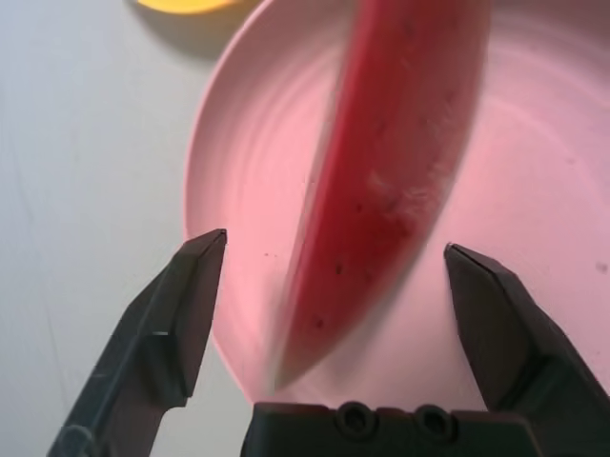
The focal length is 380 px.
Say whether the spot at 511,319 is located less than 20 cm from the camera that shot this.
1: No
2: Yes
Answer: 2
What is the depth value of the spot at 502,322?
1: 17.0 cm
2: 59.0 cm
3: 31.7 cm
4: 9.2 cm
Answer: 4
Give an estimate of the distance between the spot at 510,333 and the spot at 502,322. Use centimetres.
Answer: 0.4 cm
